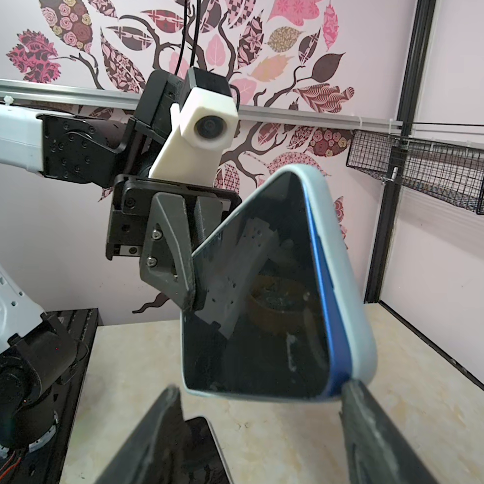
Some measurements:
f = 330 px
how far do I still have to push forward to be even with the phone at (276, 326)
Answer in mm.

24

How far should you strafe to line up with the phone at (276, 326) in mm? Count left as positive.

-4

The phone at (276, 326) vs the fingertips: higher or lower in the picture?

higher

